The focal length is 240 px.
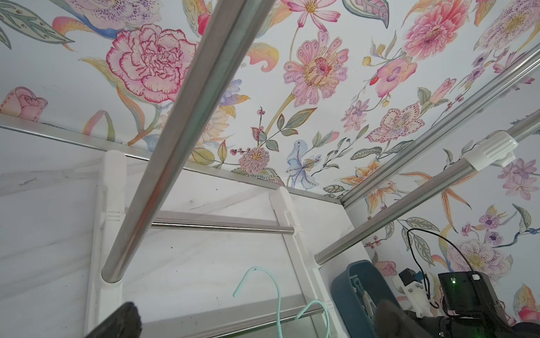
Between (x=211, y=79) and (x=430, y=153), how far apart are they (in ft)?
2.790

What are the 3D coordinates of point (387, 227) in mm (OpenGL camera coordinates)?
(399, -188, -832)

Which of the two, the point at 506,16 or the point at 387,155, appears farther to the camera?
the point at 387,155

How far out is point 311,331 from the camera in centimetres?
45.0

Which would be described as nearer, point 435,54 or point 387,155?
point 435,54

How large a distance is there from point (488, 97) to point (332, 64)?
504mm

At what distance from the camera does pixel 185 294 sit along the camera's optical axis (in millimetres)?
347

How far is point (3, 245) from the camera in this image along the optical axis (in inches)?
9.98

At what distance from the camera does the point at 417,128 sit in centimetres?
76.3

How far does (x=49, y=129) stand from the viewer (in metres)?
0.376

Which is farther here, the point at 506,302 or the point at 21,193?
the point at 506,302

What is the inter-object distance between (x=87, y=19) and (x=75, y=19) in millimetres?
14

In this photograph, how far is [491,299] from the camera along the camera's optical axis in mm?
394

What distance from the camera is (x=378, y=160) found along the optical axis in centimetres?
83.3

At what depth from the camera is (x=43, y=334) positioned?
23.2 centimetres

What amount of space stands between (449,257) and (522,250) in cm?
14.7

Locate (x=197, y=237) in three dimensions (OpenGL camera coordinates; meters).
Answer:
(-0.130, -0.115, -0.418)

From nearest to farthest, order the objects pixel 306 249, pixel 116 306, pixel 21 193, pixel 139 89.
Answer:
pixel 116 306 → pixel 21 193 → pixel 139 89 → pixel 306 249

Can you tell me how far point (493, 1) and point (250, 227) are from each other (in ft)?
2.113

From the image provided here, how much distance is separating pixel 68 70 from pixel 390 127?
0.752 m

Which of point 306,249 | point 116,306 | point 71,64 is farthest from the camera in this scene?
point 306,249

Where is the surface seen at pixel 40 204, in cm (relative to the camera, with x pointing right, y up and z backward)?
(-30.3, -4.4, -30.0)

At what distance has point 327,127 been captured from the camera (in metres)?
0.646
